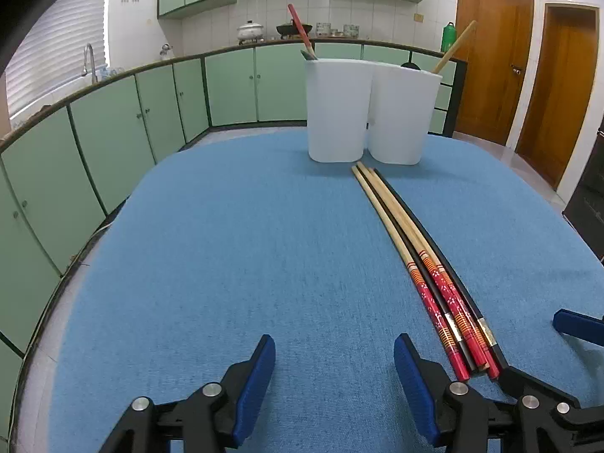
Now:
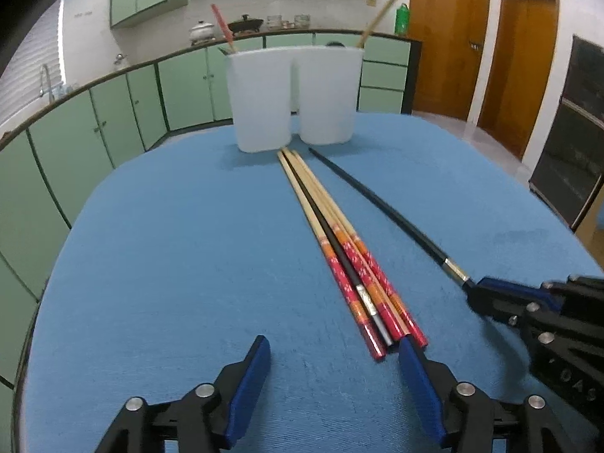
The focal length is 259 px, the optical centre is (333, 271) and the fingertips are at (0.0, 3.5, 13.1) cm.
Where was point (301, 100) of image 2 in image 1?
[377, 116]
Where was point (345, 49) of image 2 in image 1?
[424, 72]
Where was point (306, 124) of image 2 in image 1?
[378, 140]
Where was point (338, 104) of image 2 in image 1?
[412, 125]
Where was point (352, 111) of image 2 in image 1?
[424, 133]
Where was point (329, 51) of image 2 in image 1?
[411, 72]
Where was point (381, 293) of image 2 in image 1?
[468, 322]
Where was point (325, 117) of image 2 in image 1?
[398, 136]
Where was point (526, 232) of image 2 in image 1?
[573, 272]
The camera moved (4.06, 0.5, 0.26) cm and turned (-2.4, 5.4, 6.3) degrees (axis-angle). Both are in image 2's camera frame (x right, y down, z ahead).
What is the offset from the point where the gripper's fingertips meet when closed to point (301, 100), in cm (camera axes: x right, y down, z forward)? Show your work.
Same point in image 1: (377, 116)
Lens distortion: too large to triangulate
Depth ≈ 23.5 cm
Right of the camera ≈ -3.5 cm
Down from the camera ≈ -18.6 cm
Offset = (right, down, depth) - fingertips = (-3.5, -18.6, 23.5) - (0.0, 3.5, 13.1) = (-3.5, -22.1, 10.4) cm
Between the fingers? no
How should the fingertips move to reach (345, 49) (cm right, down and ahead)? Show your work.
Same point in image 1: (424, 72)
Lens distortion: too large to triangulate
Depth ≈ 18.6 cm
Right of the camera ≈ 1.2 cm
Down from the camera ≈ -22.1 cm
Offset = (right, down, depth) - fingertips = (1.2, -22.1, 18.6) - (0.0, 3.5, 13.1) = (1.2, -25.6, 5.5) cm
Between the fingers? no
